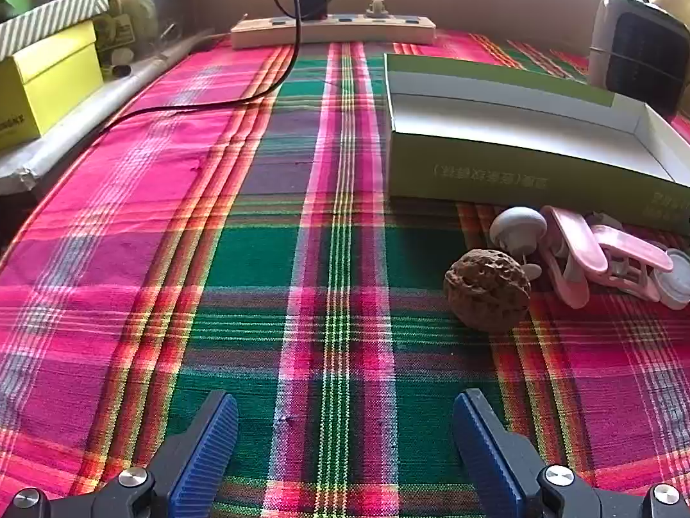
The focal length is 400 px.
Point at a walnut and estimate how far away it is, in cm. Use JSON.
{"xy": [485, 284], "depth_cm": 12.5}
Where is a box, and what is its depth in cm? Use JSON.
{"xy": [635, 159], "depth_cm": 22.8}
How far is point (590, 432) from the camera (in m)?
0.107
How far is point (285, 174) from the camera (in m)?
0.199
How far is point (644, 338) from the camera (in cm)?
13.0
